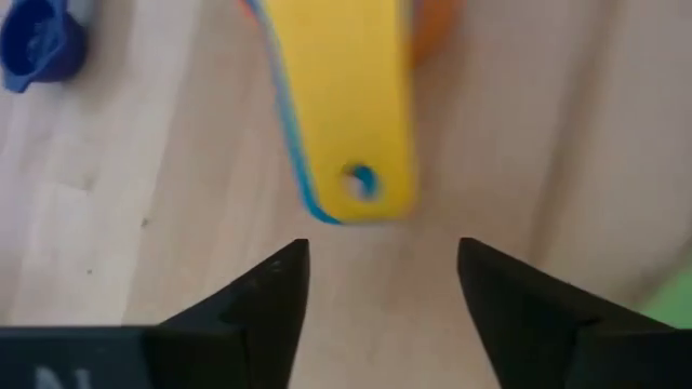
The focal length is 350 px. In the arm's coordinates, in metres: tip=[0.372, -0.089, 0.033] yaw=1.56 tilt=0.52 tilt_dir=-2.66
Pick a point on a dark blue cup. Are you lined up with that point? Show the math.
Dark blue cup: pixel (41, 34)
Going straight down, the gripper lands at: (398, 253)
Offset right in the picture: about -0.213 m
Offset up in the picture: about 0.129 m
Picture right, in the arm's axes = (cos(yaw), sin(yaw)) = (cos(1.56), sin(1.56)) = (0.011, 1.000)
Picture up, in the arm's axes = (-sin(yaw), cos(yaw)) = (-1.000, 0.011)
Move = offset right * picture right + offset up * picture up = -0.213 * (0.011, 1.000) + 0.129 * (-1.000, 0.011) = (-0.131, -0.212) m
Target = tip + move = (0.372, -0.089) + (-0.131, -0.212) = (0.241, -0.301) m
Distance to move = sqrt((-0.131)^2 + (-0.212)^2) = 0.249 m
Lined up (within 0.02 m)? 0.249 >= 0.02, so no
